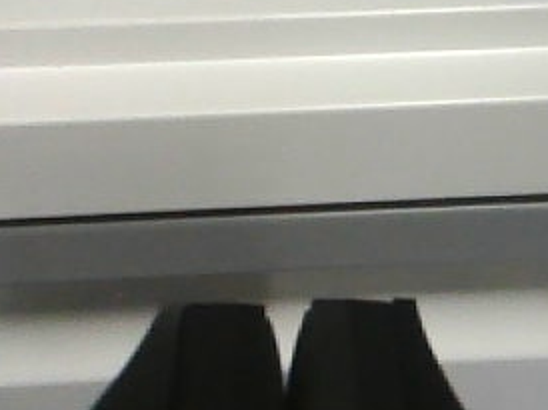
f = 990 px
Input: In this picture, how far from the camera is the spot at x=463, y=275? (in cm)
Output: Estimated at 21.7 centimetres.
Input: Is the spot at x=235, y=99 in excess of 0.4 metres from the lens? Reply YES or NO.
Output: NO
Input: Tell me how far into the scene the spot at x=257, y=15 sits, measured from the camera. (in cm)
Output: Around 21.8 centimetres.
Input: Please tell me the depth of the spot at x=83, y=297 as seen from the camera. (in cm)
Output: Estimated at 21.5 centimetres.
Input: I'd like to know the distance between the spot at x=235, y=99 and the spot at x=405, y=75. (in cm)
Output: I get 3.5 centimetres.
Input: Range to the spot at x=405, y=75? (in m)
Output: 0.196 metres or so.
